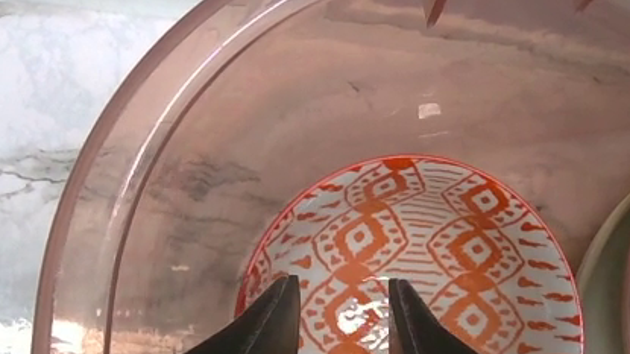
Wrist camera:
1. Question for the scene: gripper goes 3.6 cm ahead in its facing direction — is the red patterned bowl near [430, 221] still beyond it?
yes
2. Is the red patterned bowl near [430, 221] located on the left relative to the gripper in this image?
no
